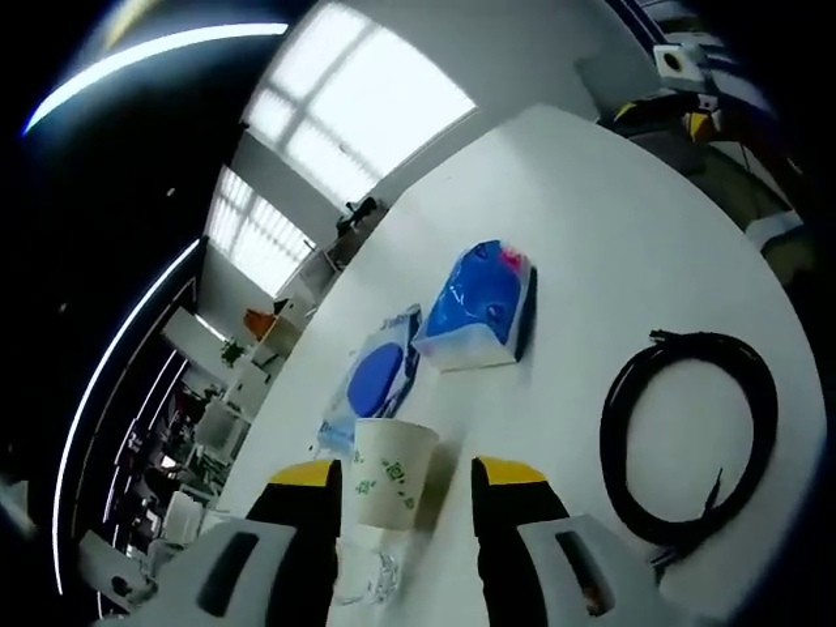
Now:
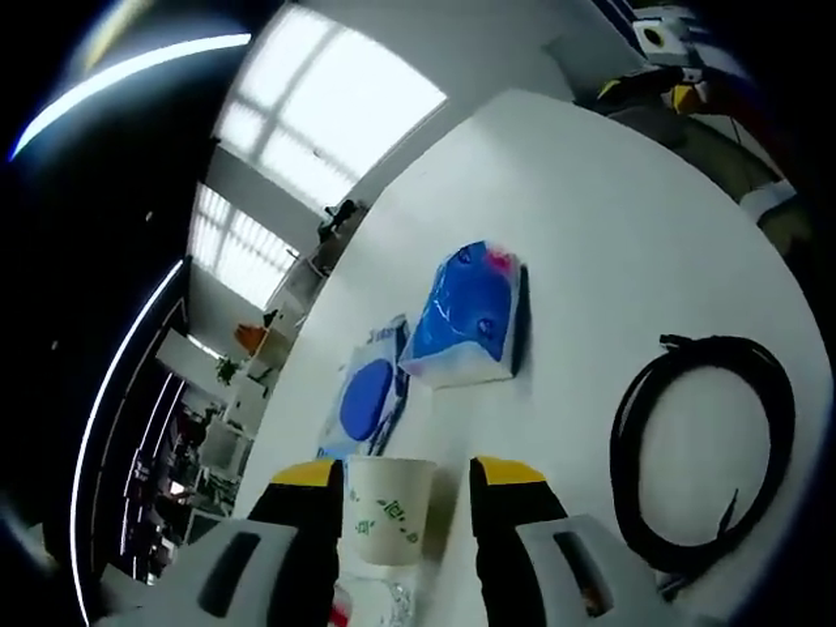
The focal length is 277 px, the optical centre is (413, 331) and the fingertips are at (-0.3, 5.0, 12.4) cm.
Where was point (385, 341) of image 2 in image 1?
[399, 327]
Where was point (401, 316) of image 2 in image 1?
[416, 306]
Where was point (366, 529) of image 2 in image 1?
[366, 489]
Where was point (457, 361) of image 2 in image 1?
[466, 343]
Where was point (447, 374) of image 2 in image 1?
[455, 356]
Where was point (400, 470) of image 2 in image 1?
[405, 434]
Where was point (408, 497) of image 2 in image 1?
[409, 461]
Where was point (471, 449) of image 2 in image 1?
[473, 430]
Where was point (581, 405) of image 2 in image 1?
[576, 391]
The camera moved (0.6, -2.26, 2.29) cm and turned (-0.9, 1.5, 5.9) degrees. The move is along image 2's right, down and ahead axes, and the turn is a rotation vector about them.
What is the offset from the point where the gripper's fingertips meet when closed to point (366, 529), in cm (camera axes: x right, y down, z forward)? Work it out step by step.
Match in image 1: (366, 489)
Lens distortion: too large to triangulate
Depth by eye ≈ 15.9 cm
Right of the camera ≈ -3.4 cm
Down from the camera ≈ 14.2 cm
Offset = (right, down, depth) − fingertips = (-3.4, 14.2, 15.9) − (-0.3, 5.0, 12.4) = (-3.1, 9.2, 3.5) cm
If I closed now, would that point be between the fingertips? no
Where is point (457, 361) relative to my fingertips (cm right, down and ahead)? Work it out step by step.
Match in image 1: (466, 343)
Lens distortion: small
Without the rotation = (466, 343) rotated by (0.9, -1.5, -5.9) degrees = (459, 333)
Parallax in y = 333 − 361 = -28 px
Pixels from centre = 333 − 331 = 2 px
Depth = (focal length × move down − pixels from centre × move ahead) / parallax = (277 × (-2.26) − 2 × 2.29) / (-28) = (-626.02 − 4.58) / (-28) = -630.6 / (-28) = 22.5 cm
Right of the camera = (x − centre x) × depth / focal length = (457 − 413) × 22.5 / 277 = 3.6 cm
Down from the camera = (y − centre y) × depth / focal length = (361 − 331) × 22.5 / 277 = 2.4 cm
Offset = (right, down, depth) − fingertips = (3.6, 2.4, 22.5) − (-0.3, 5.0, 12.4) = (3.9, -2.6, 10.1) cm
If I closed now, would that point be between the fingertips? no
